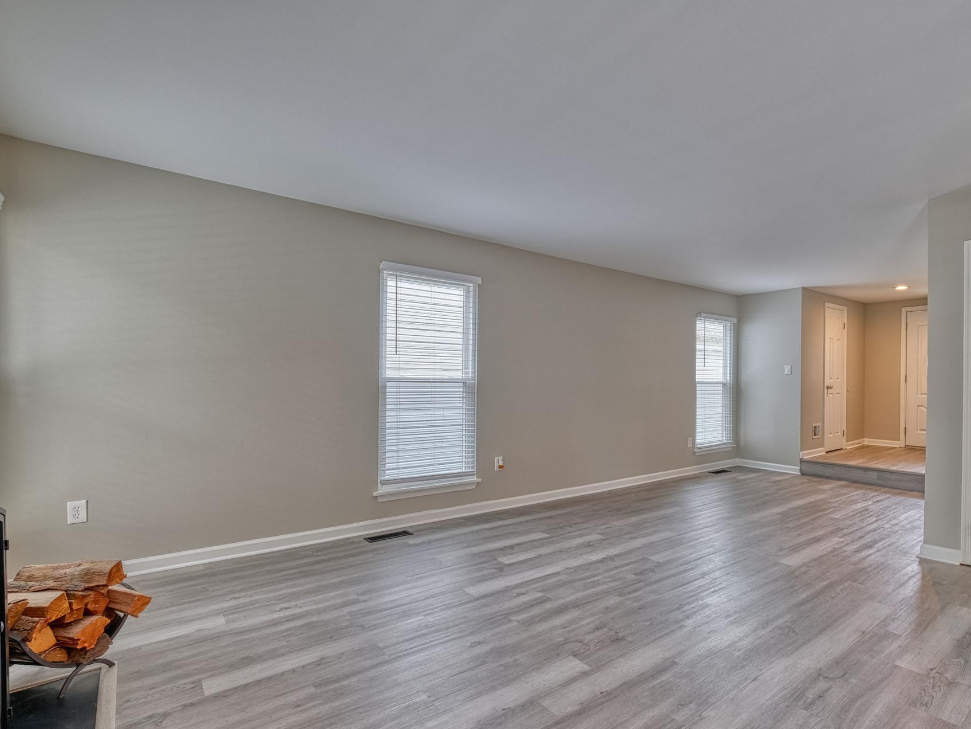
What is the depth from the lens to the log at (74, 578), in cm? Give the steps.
Opposite edges: (10, 581), (126, 576)
Physical size across the line of sight ≈ 45.6 cm
Size in the image = sqrt((126 - 10)^2 + (581 - 576)^2) = 116 px
Focal length ≈ 490 px
Depth = focal length * physical size / size in the image = 490 * 45.6 / 116 = 192.6 cm
